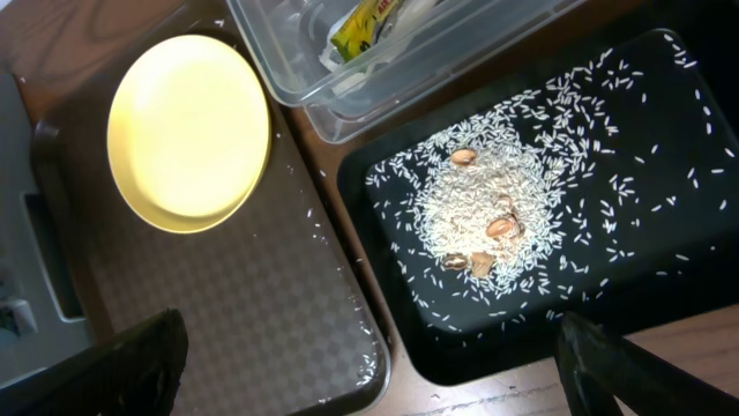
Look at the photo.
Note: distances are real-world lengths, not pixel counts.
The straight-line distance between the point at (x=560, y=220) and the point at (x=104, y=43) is 19.1 inches.
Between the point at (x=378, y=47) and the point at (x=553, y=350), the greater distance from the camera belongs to the point at (x=553, y=350).
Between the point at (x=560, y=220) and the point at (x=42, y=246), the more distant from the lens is the point at (x=42, y=246).
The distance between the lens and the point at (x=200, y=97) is 14.3 inches.
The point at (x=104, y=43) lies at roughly 15.9 inches from the camera.
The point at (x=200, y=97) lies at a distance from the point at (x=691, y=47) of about 15.7 inches.
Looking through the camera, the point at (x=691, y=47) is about 9.9 inches away.
